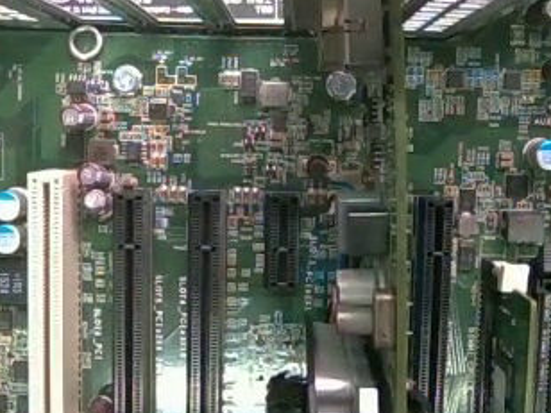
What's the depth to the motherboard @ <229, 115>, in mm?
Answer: 192
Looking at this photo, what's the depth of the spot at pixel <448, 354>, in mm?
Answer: 197
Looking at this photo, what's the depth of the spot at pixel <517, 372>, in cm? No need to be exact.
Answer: 18
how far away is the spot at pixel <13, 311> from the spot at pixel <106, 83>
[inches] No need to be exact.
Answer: 3
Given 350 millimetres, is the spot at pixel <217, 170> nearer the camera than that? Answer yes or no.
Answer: yes
